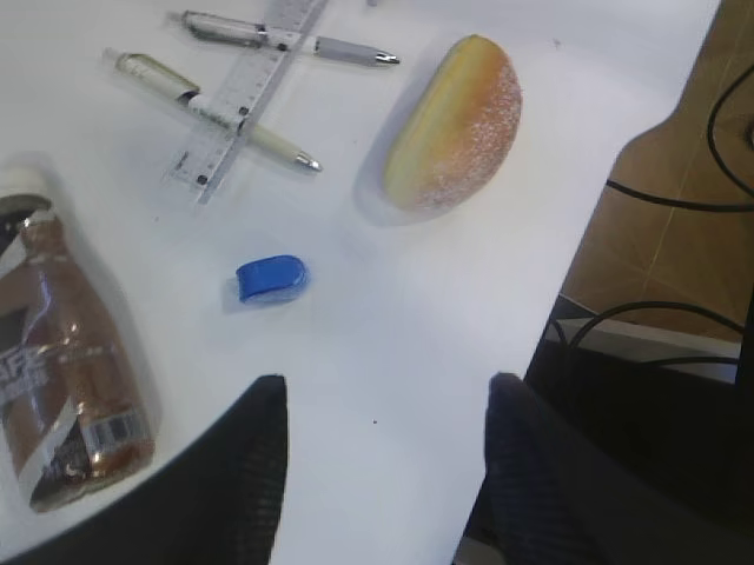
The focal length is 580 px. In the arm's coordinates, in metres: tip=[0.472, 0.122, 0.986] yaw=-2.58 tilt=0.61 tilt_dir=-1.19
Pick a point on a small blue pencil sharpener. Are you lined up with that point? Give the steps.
Small blue pencil sharpener: pixel (271, 279)
Going straight down, the gripper lands at: (335, 404)
Gap right in the picture ≈ -0.037 m
Gap up in the picture ≈ 0.065 m
Picture right, in the arm's axes = (cos(yaw), sin(yaw)) = (cos(-2.58), sin(-2.58)) = (-0.846, -0.533)
Picture up, in the arm's axes = (-sin(yaw), cos(yaw)) = (0.533, -0.846)
Move = gap right * picture right + gap up * picture up = -0.037 * (-0.846, -0.533) + 0.065 * (0.533, -0.846) = (0.066, -0.035) m
Target = tip + move = (0.472, 0.122) + (0.066, -0.035) = (0.538, 0.087) m
Length of the move = sqrt(0.066^2 + (-0.035)^2) = 0.075 m
Lined up (within 0.02 m)? 0.075 >= 0.02, so no
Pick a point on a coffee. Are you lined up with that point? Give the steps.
Coffee: pixel (65, 364)
Going straight down, the gripper lands at: (335, 404)
Gap right in the picture ≈ -0.126 m
Gap up in the picture ≈ 0.018 m
Picture right, in the arm's axes = (cos(yaw), sin(yaw)) = (cos(-2.58), sin(-2.58)) = (-0.846, -0.533)
Picture up, in the arm's axes = (-sin(yaw), cos(yaw)) = (0.533, -0.846)
Move = gap right * picture right + gap up * picture up = -0.126 * (-0.846, -0.533) + 0.018 * (0.533, -0.846) = (0.116, 0.052) m
Target = tip + move = (0.472, 0.122) + (0.116, 0.052) = (0.588, 0.174) m
Length of the move = sqrt(0.116^2 + 0.052^2) = 0.127 m
Lined up (within 0.02 m)? 0.127 >= 0.02, so no
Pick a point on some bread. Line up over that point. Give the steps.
Bread: pixel (454, 125)
Going straight down, the gripper lands at: (335, 404)
Gap right in the picture ≈ 0.058 m
Gap up in the picture ≈ 0.151 m
Picture right, in the arm's axes = (cos(yaw), sin(yaw)) = (cos(-2.58), sin(-2.58)) = (-0.846, -0.533)
Picture up, in the arm's axes = (-sin(yaw), cos(yaw)) = (0.533, -0.846)
Move = gap right * picture right + gap up * picture up = 0.058 * (-0.846, -0.533) + 0.151 * (0.533, -0.846) = (0.031, -0.159) m
Target = tip + move = (0.472, 0.122) + (0.031, -0.159) = (0.503, -0.037) m
Length of the move = sqrt(0.031^2 + (-0.159)^2) = 0.162 m
Lined up before the move (within 0.02 m)? 0.162 >= 0.02, so no
